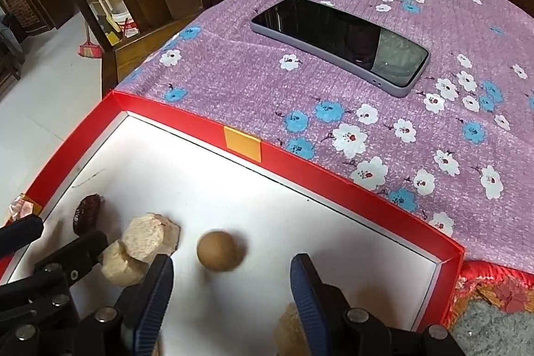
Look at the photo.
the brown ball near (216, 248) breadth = 2 cm
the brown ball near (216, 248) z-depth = 13 cm
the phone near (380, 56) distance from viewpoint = 19 cm
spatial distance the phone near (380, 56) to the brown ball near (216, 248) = 20 cm
